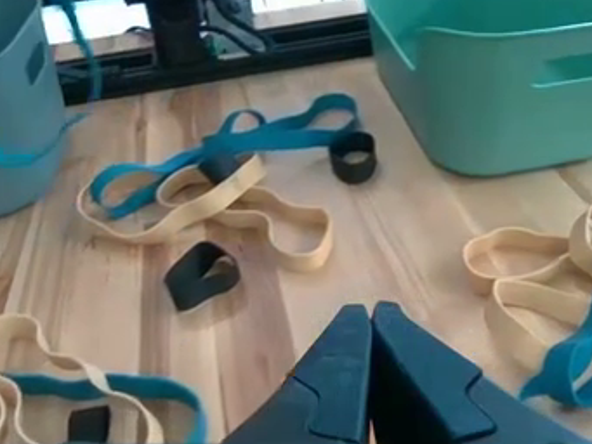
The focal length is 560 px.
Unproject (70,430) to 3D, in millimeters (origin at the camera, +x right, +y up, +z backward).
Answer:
(-113, -105, -285)

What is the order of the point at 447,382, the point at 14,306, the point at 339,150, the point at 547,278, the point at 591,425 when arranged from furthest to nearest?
the point at 339,150
the point at 14,306
the point at 547,278
the point at 591,425
the point at 447,382

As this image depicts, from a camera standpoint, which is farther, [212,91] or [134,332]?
[212,91]

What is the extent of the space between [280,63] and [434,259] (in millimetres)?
324

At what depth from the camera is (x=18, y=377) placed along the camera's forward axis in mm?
307

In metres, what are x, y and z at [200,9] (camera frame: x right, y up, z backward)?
(-0.095, 0.213, -0.572)

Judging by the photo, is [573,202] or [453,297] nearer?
[453,297]

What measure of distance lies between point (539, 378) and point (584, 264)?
86 mm

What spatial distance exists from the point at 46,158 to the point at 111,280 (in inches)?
5.52

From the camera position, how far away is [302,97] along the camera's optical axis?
0.547 m

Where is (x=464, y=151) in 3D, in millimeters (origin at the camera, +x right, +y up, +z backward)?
(122, 51, -405)

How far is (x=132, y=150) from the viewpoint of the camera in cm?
50.3

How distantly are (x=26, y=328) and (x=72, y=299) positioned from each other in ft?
0.109

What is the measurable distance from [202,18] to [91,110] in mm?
145

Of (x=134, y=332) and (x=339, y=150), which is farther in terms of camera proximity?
(x=339, y=150)

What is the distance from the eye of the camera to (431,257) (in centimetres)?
36.2

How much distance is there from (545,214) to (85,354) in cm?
31.0

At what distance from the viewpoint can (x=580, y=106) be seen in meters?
0.373

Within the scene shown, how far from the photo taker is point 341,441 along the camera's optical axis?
0.057 metres

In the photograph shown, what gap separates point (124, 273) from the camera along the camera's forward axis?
38.0cm

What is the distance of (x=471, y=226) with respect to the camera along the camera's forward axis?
14.96 inches

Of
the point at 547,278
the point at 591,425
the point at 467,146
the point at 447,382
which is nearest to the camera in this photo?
the point at 447,382

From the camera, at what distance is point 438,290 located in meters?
0.339
